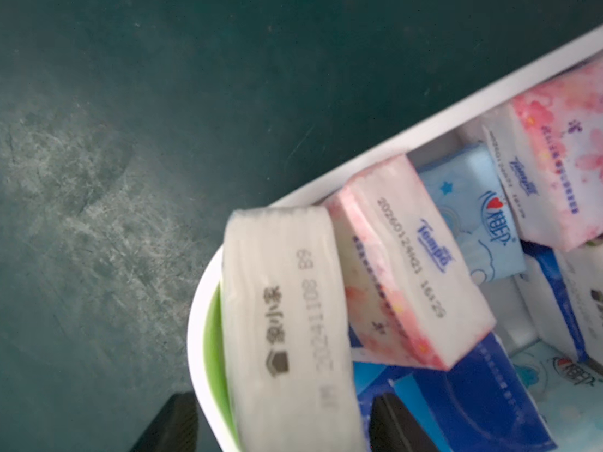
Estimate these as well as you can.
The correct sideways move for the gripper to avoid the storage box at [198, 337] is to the right.
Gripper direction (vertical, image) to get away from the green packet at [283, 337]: down.
